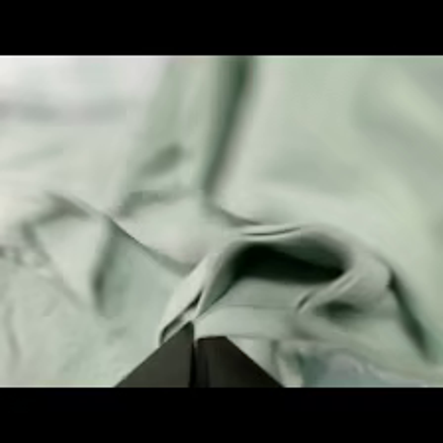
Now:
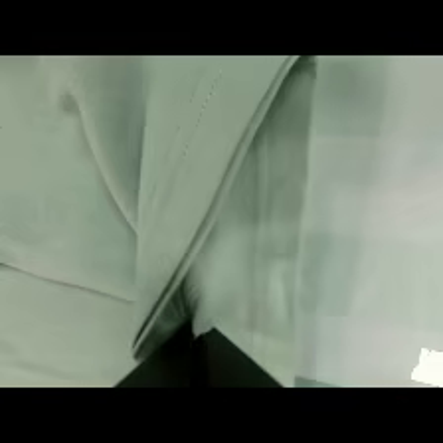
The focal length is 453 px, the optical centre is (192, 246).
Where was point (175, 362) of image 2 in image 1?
on the gripper
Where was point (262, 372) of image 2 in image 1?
on the gripper
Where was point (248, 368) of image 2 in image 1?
on the gripper
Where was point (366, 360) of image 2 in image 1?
out of view
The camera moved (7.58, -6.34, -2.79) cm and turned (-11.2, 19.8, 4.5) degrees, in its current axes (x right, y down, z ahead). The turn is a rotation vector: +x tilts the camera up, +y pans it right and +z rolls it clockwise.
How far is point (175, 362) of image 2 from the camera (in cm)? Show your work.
In image 1: it moves with the camera, so can't triangulate
Depth ≈ 14.9 cm
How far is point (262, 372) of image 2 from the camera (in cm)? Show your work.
In image 1: it moves with the camera, so can't triangulate
Depth ≈ 14.2 cm
